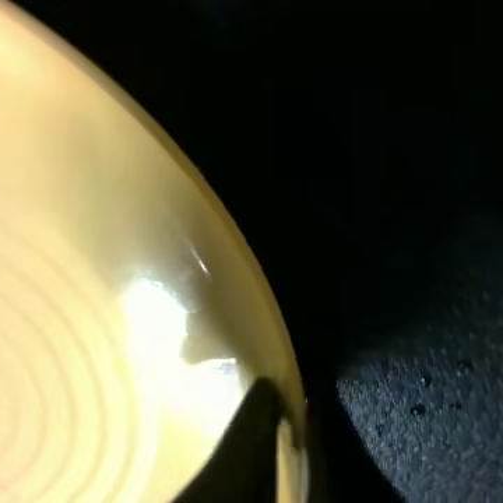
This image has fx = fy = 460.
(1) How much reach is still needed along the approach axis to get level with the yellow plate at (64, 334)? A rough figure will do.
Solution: Roughly 0.01 m.
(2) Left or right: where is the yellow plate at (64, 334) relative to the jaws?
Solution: Going by the photo, left.
